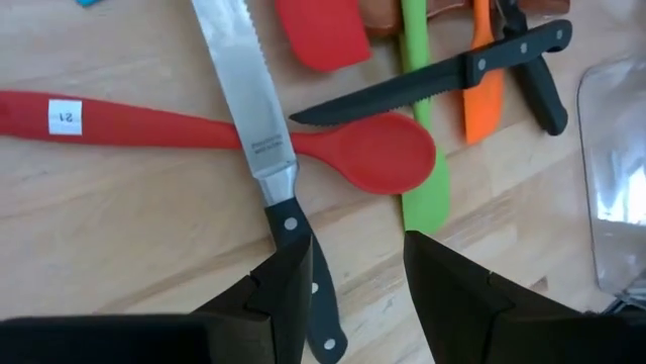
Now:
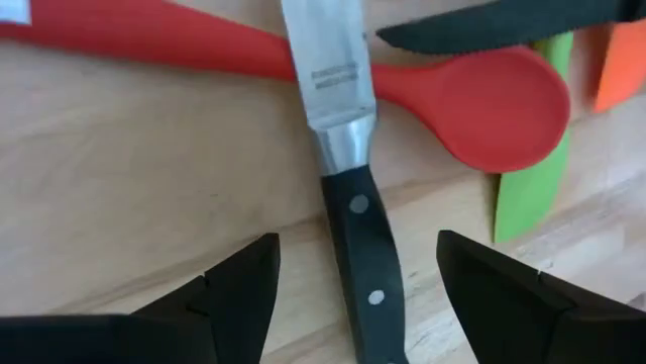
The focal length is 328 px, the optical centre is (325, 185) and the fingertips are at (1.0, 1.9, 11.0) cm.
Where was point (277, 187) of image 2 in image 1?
[236, 217]
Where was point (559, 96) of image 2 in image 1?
[425, 139]
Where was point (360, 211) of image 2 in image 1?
[292, 228]
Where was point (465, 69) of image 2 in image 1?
[355, 129]
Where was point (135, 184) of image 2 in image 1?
[139, 223]
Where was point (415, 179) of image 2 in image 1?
[336, 204]
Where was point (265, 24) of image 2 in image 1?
[220, 115]
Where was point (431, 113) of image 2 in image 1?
[336, 160]
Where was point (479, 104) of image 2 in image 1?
[369, 151]
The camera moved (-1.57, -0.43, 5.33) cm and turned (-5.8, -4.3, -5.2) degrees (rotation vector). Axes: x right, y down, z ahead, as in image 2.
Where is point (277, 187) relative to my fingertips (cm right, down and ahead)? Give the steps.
Same point in image 1: (236, 217)
Lens distortion: small
With the camera's turn undone = (236, 217) rotated by (5.8, 4.3, 5.2) degrees = (261, 177)
Shift in x = 261 − 277 = -16 px
Pixels from centre = 261 − 325 = -64 px
Depth = (focal length × move right − pixels from centre × move ahead) / shift = (328 × (-1.57) − (-64) × 5.33) / (-16) = (-514.96 − (-341.12)) / (-16) = -173.84 / (-16) = 10.9 cm
Right of the camera = (x − centre x) × depth / focal length = (277 − 325) × 10.9 / 328 = -1.6 cm
Down from the camera = (y − centre y) × depth / focal length = (187 − 185) × 10.9 / 328 = 0.1 cm
From the fingertips = (right, down, depth) − fingertips = (-1.6, 0.1, 10.9) − (1.0, 1.9, 11.0) = (-2.6, -1.8, -0.1) cm
If I closed now, would that point be between the fingertips? maybe
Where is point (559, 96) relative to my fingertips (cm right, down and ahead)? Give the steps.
Same point in image 1: (425, 139)
Lens distortion: small
With the camera's turn undone = (425, 139) rotated by (5.8, 4.3, 5.2) degrees = (460, 114)
Shift in x = 460 − 559 = -99 px
Pixels from centre = 460 − 325 = 135 px
Depth = (focal length × move right − pixels from centre × move ahead) / shift = (328 × (-1.57) − 135 × 5.33) / (-99) = (-514.96 − 719.55) / (-99) = -1234.51 / (-99) = 12.5 cm
Right of the camera = (x − centre x) × depth / focal length = (559 − 325) × 12.5 / 328 = 8.9 cm
Down from the camera = (y − centre y) × depth / focal length = (96 − 185) × 12.5 / 328 = -3.4 cm
From the fingertips = (right, down, depth) − fingertips = (8.9, -3.4, 12.5) − (1.0, 1.9, 11.0) = (7.9, -5.3, 1.5) cm
If I closed now, would that point be between the fingertips? no
